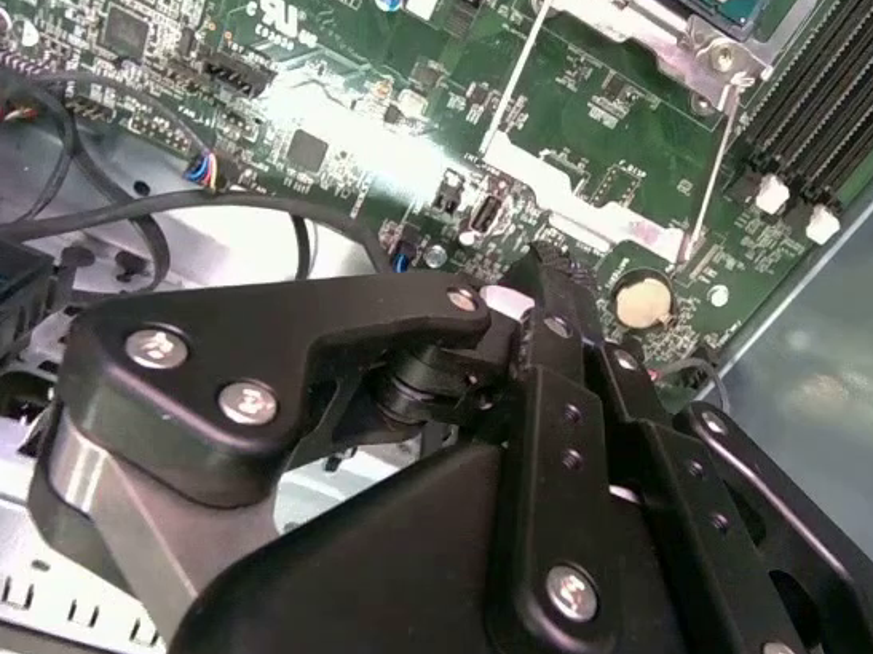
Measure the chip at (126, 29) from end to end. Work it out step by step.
True span ≈ 1.3 cm
Endpoints: (118, 55), (132, 14)
Apparent span = sqrt((132 - 118)^2 + (55 - 14)^2) = 43 px
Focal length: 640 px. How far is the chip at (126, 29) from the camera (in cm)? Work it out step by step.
Depth = focal length * true span / apparent span = 640 * 1.3 / 43 = 19.3 cm
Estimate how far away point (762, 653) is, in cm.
6.6
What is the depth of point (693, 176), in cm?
20.4
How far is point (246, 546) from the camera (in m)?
0.065
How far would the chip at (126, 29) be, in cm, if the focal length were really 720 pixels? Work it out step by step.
Depth = focal length * true span / apparent span = 720 * 1.3 / 43 = 21.8 cm
